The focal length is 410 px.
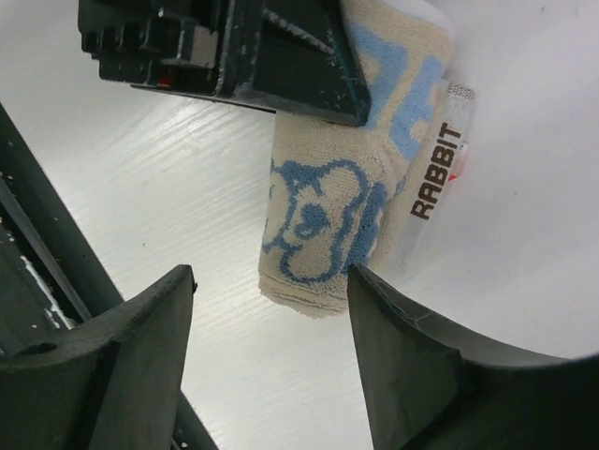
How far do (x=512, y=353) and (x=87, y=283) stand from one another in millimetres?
246

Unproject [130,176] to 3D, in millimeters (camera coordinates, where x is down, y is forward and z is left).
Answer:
(-28, 227, 98)

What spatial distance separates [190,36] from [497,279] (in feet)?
0.641

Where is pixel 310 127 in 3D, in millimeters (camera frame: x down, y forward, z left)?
(-38, 161, -4)

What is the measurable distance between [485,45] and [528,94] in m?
0.031

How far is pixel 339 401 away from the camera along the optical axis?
0.248m

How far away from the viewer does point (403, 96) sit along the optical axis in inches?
6.53

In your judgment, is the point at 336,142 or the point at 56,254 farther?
the point at 56,254

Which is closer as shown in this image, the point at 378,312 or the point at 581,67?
the point at 378,312

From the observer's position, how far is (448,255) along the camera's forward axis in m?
0.221

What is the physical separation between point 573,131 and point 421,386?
18.1 centimetres

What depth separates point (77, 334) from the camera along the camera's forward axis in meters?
0.082

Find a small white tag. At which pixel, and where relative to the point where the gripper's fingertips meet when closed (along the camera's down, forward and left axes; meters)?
(438,169), offset (-0.044, 0.051, -0.078)

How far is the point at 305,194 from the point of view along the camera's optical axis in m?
0.166

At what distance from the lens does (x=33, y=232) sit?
0.242 metres

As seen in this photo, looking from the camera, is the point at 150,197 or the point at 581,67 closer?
the point at 581,67

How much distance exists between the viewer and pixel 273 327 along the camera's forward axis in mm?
241

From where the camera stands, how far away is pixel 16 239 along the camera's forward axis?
0.244 m
